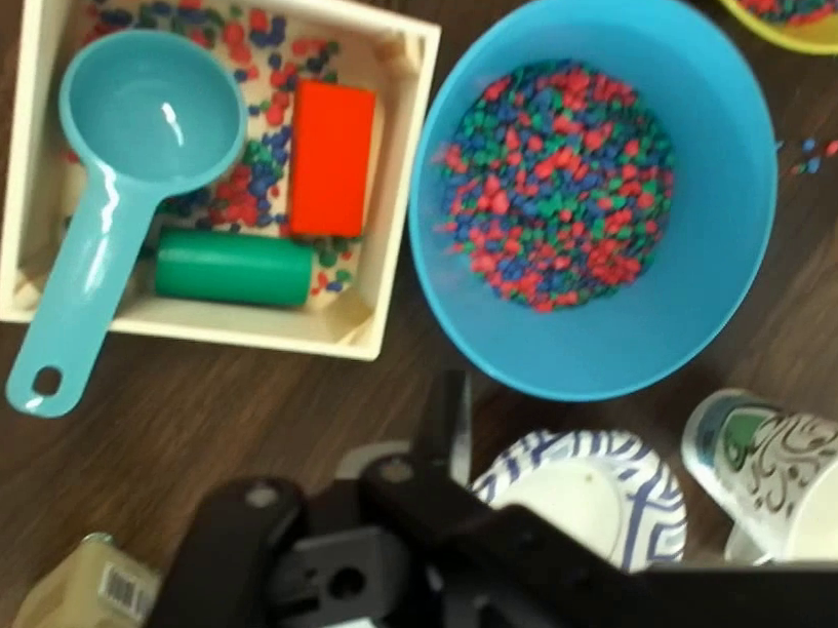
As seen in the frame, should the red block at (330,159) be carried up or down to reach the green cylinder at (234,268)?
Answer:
down
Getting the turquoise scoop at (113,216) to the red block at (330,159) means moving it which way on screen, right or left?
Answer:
right
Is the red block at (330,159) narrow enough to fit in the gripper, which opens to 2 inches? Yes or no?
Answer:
yes
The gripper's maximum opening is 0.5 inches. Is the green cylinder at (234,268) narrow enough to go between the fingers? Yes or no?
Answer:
no
